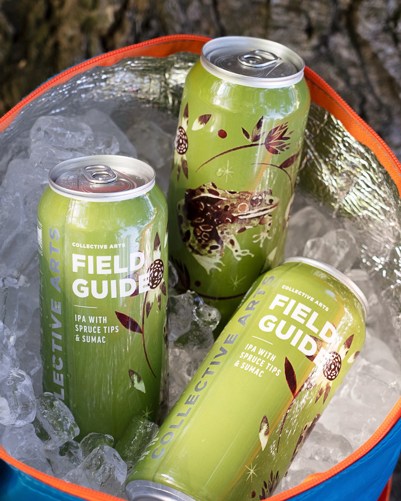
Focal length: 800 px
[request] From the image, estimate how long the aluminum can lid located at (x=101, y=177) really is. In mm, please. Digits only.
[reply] 51
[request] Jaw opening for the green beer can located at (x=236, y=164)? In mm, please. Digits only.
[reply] 68
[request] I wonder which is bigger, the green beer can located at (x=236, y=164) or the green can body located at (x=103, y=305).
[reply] green beer can
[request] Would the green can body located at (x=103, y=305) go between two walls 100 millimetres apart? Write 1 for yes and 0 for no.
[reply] 1
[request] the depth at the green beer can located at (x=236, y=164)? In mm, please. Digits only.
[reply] 425
